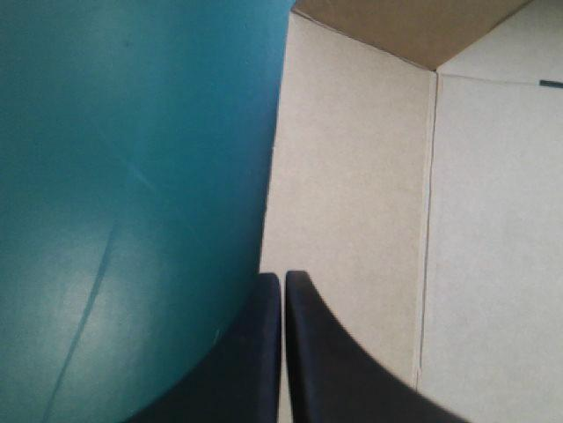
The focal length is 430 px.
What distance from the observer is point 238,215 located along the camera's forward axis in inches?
9.83

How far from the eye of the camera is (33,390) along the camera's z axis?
234 mm

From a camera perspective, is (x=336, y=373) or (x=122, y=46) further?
(x=122, y=46)

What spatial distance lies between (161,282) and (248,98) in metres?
0.118

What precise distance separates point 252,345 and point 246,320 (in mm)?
11

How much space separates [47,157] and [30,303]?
8.2cm

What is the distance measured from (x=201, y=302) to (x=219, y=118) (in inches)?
4.19

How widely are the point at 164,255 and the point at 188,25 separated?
0.454 feet

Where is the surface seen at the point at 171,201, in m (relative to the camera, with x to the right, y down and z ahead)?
(-0.061, 0.007, 0.250)

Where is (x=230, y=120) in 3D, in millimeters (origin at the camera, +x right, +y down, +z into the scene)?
(-28, -41, 258)

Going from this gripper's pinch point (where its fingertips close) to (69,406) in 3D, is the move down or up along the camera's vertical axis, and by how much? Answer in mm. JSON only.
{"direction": "down", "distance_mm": 83}

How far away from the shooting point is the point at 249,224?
24.9cm

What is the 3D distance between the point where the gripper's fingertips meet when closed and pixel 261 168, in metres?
0.141

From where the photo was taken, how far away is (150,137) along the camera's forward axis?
0.256m

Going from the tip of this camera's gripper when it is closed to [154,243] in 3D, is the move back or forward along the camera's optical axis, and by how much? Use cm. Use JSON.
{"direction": "forward", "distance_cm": 12.7}

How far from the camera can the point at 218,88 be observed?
26.1 cm

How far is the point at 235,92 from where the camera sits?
26.0 cm

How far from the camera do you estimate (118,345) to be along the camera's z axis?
0.238 meters

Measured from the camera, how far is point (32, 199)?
0.251 meters

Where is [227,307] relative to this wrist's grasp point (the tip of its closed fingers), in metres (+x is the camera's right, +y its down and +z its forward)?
(-0.030, 0.034, 0.122)

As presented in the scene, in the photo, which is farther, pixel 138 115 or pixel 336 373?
pixel 138 115

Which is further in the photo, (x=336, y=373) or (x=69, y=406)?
(x=69, y=406)

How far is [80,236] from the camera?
0.811 ft

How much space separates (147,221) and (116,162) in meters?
0.039

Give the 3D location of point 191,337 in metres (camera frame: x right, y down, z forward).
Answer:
(-0.047, 0.081, 0.239)
